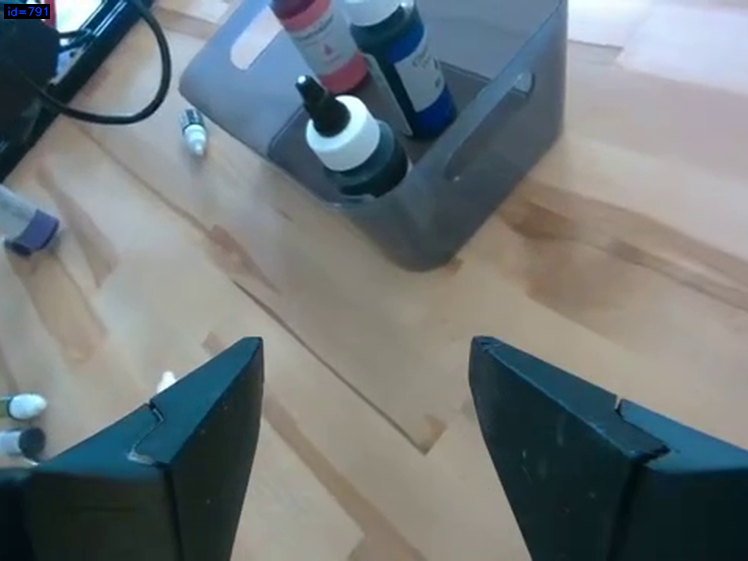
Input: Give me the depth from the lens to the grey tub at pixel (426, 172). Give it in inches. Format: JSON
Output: {"value_in": 7.9}
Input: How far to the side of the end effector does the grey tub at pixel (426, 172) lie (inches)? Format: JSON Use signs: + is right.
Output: {"right_in": 1.1}
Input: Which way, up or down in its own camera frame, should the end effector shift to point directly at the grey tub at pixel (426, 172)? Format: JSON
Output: {"value": "up"}
